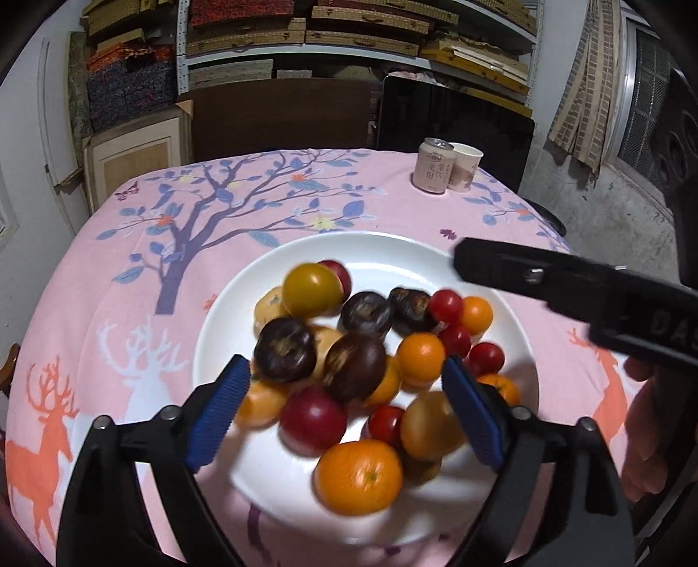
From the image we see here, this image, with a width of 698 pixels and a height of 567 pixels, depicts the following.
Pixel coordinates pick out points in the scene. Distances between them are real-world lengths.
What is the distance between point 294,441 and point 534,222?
1.649ft

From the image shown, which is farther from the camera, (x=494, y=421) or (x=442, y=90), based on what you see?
(x=442, y=90)

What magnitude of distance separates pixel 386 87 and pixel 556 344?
1.176m

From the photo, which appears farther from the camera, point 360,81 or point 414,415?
point 360,81

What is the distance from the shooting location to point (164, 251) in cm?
27.2

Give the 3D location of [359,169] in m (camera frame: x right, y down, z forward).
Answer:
(0.027, -0.219, 0.465)

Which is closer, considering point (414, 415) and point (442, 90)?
point (414, 415)

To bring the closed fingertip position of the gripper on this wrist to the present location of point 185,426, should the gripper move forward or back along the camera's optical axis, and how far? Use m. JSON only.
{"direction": "back", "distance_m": 0.068}

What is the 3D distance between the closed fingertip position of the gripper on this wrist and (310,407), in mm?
35

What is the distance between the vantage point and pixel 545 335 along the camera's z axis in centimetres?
23.3

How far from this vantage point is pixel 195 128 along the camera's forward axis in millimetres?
916

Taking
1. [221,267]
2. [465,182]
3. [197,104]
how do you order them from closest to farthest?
1. [221,267]
2. [465,182]
3. [197,104]

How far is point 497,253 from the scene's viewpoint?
0.288 ft

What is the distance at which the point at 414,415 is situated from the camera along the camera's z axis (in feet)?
0.395

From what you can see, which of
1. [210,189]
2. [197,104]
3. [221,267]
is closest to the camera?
[221,267]

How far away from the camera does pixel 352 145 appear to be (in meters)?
1.164

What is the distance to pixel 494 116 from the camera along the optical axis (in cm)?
106.2

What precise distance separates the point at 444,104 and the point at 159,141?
1.335 meters

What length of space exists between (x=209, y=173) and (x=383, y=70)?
113.8 cm

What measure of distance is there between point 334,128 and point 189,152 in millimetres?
683

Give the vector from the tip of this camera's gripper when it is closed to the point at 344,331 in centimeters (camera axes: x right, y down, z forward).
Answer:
(0.0, -0.1, 6.9)

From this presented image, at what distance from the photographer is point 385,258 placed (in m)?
0.263

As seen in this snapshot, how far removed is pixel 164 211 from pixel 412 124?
1.140m

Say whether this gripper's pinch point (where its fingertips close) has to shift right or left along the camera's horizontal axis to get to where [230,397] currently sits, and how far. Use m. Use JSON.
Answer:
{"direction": "left", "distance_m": 0.043}

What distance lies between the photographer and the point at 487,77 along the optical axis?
93.8 centimetres

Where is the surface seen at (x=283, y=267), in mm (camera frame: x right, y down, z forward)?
(-54, -18, 233)

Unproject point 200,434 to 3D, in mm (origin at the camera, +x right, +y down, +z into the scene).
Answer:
(-43, 44, 62)
